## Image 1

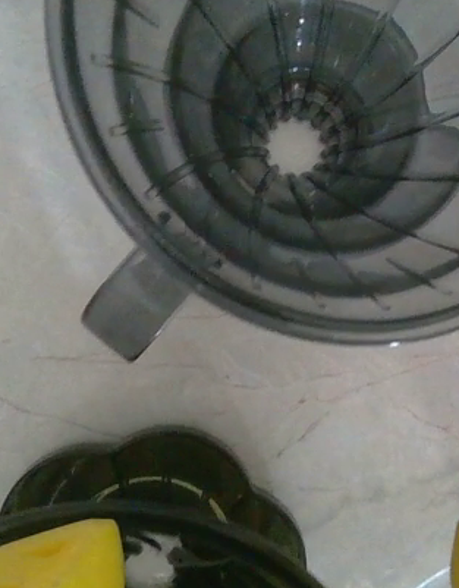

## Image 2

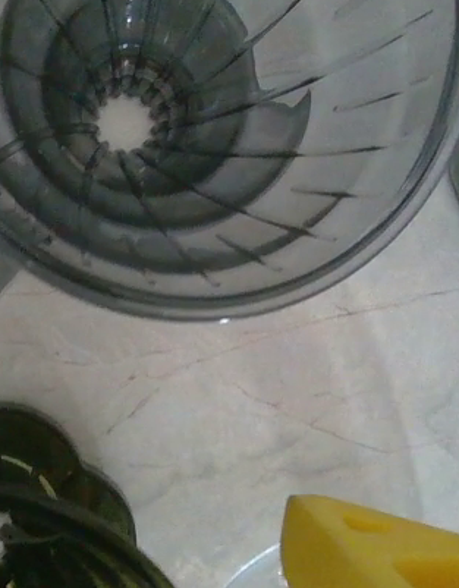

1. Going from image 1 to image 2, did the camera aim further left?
no
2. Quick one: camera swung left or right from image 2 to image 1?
left
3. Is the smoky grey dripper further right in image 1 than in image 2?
yes
